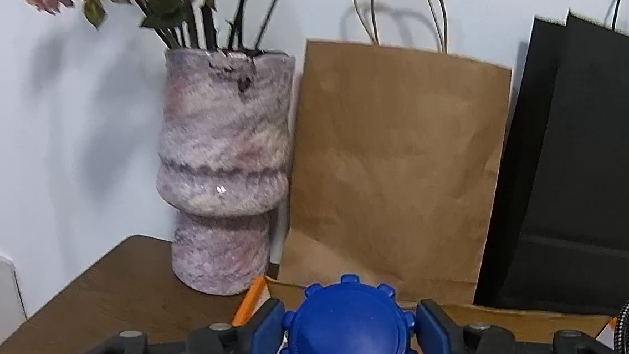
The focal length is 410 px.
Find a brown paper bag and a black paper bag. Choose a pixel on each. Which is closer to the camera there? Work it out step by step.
Brown paper bag: pixel (398, 132), depth ≈ 38.3 cm
Black paper bag: pixel (626, 140), depth ≈ 31.1 cm
Comparison: 31.1 < 38.3
Answer: black paper bag
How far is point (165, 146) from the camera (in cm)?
35.0
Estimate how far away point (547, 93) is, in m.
0.32
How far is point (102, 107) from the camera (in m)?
0.47
